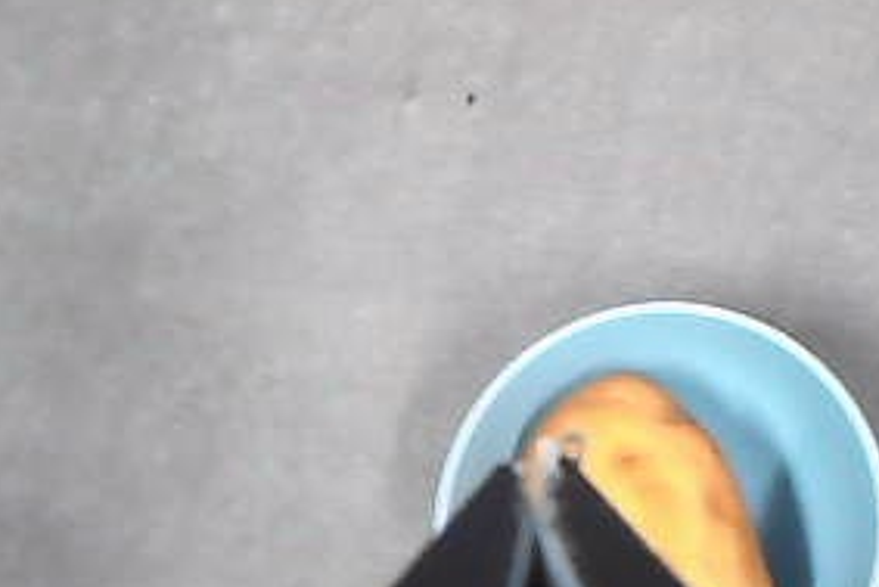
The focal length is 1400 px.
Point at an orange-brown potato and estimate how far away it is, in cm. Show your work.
Pixel: (656, 464)
Opposite edges: (578, 392), (773, 584)
Size in pixels = √((773 − 578)² + (584 − 392)²) = 274 px
Real size ≈ 7.4 cm
Depth = focal length × real size ÷ size in pixels = 1400 × 7.4 ÷ 274 = 37.8 cm
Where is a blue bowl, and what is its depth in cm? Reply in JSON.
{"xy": [787, 423], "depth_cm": 40.1}
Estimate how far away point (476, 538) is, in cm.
11.0
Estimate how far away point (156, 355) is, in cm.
49.2
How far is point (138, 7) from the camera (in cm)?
56.2
